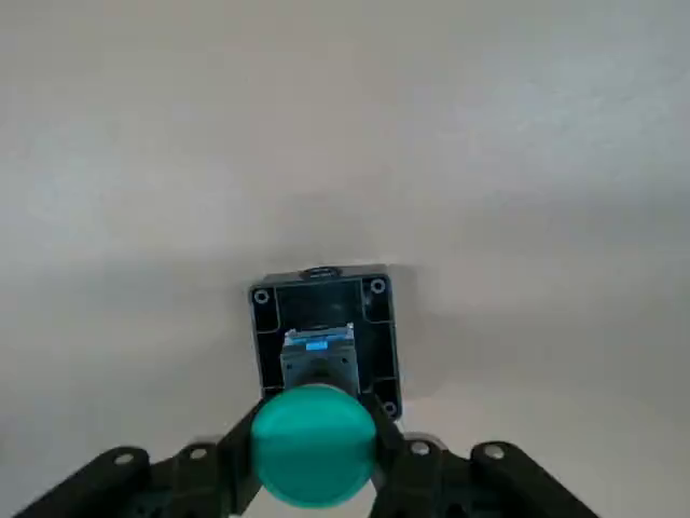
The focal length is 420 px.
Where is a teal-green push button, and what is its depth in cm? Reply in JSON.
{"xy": [313, 434], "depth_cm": 12.4}
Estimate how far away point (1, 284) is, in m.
0.25
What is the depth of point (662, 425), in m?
0.24
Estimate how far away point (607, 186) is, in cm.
22.4
